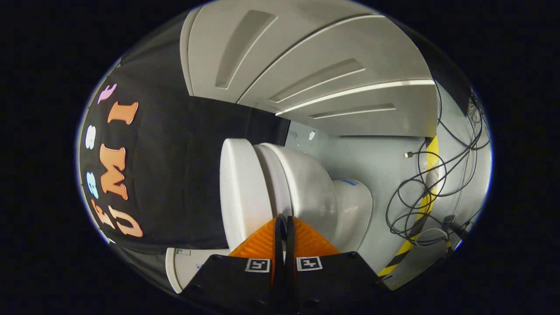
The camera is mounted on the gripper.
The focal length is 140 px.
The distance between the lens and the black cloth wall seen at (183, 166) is 60 centimetres.
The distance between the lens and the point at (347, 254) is 6 centimetres.
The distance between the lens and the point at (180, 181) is 61 centimetres.
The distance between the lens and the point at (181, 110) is 53 centimetres.
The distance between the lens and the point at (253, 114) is 75 centimetres.
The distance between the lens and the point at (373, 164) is 28 centimetres.
